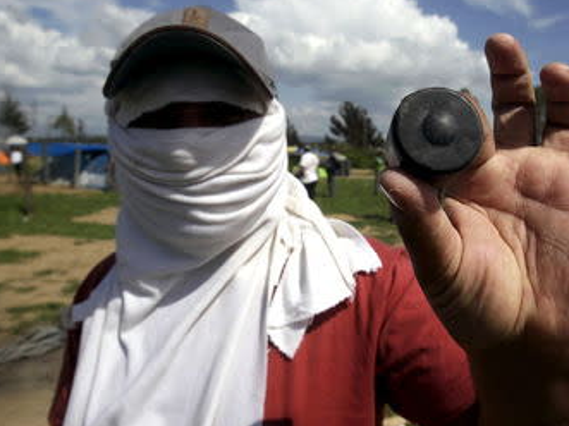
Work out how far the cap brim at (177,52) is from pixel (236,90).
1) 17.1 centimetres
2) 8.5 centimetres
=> 2
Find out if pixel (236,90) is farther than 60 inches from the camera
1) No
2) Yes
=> 1
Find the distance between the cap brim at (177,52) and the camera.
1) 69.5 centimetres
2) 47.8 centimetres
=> 1
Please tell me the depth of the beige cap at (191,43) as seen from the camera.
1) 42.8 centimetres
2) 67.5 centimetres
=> 2
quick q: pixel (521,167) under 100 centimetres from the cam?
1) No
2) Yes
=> 2
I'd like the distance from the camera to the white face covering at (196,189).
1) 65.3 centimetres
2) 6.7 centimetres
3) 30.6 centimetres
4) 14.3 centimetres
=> 1
